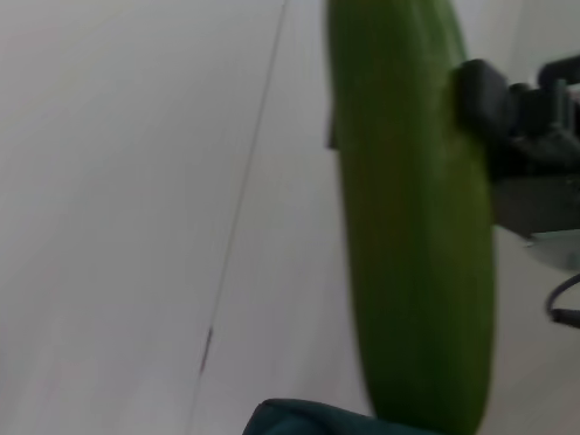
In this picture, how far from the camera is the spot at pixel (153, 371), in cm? 60.9 cm.
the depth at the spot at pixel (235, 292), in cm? 70.9 cm.
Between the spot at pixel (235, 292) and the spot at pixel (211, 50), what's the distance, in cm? 24.9 cm.
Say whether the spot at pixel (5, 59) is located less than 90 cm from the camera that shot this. Yes.
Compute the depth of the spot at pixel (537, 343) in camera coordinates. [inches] 64.3 in.
